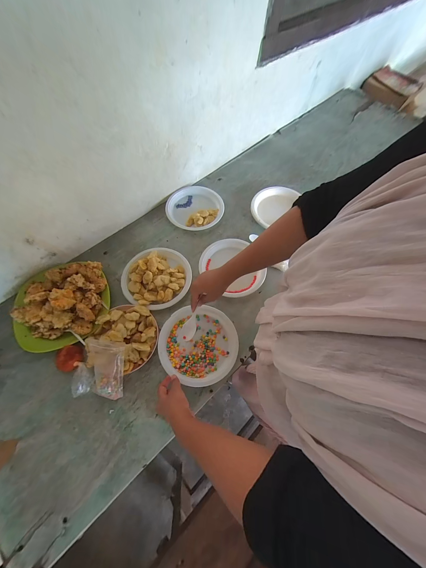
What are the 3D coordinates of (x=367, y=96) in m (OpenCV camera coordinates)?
(0.858, -1.046, 1.161)

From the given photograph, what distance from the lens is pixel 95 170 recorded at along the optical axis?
523 mm

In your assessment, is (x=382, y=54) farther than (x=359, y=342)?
Yes

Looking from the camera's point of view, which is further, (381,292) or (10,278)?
(10,278)

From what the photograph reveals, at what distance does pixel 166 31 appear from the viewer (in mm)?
421

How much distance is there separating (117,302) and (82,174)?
1.109 feet

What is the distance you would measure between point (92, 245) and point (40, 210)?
0.607ft

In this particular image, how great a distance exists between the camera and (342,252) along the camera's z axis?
0.20 m

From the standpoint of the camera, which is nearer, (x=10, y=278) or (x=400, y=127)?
(x=10, y=278)

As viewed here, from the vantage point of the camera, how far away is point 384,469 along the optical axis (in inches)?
5.40

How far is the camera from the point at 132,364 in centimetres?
51.9

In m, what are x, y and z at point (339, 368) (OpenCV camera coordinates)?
(0.103, 0.069, 0.171)

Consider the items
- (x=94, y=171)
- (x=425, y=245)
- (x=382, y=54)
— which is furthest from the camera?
(x=382, y=54)

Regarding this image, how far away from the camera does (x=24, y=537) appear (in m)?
0.40

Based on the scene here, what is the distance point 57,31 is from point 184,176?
0.46 meters

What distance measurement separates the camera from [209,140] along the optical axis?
2.351 ft

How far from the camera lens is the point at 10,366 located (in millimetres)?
538

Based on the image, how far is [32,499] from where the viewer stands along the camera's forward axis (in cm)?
42.8

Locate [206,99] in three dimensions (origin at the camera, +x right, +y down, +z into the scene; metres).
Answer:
(-0.018, -0.536, 0.607)

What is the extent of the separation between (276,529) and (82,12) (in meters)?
0.75

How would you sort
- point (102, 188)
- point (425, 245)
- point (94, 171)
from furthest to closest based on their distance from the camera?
point (102, 188)
point (94, 171)
point (425, 245)

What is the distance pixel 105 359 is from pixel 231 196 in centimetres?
67.7

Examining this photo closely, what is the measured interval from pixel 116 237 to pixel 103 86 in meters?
0.40
